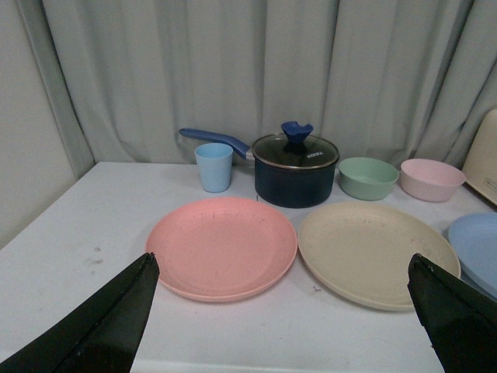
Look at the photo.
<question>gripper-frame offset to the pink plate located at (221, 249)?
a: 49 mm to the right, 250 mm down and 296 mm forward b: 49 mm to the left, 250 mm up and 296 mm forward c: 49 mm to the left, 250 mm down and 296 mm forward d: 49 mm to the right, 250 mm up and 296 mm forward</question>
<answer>c</answer>
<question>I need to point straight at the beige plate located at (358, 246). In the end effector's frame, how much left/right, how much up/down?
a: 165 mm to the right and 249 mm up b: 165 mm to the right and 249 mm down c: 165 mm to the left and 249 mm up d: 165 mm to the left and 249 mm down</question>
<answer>b</answer>
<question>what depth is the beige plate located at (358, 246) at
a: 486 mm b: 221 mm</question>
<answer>a</answer>
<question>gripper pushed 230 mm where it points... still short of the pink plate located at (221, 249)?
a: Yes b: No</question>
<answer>a</answer>
